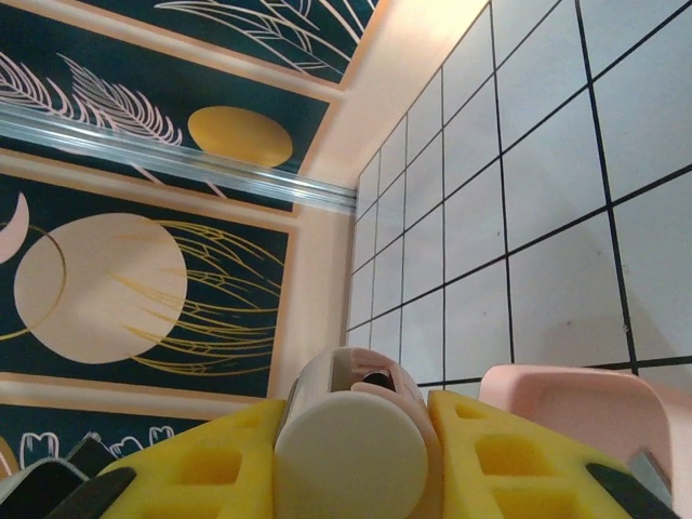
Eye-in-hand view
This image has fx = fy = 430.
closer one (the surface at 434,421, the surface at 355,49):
the surface at 434,421
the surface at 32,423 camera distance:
611 mm
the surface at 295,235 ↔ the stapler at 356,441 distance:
778 mm
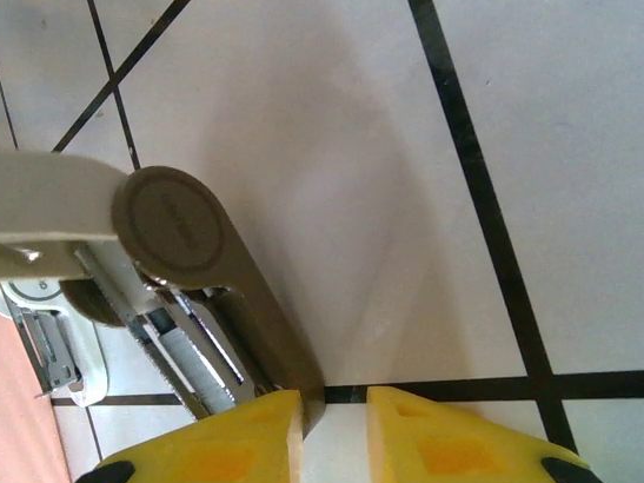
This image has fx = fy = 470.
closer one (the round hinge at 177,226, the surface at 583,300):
the surface at 583,300
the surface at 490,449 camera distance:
67 mm
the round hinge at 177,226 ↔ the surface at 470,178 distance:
53 mm
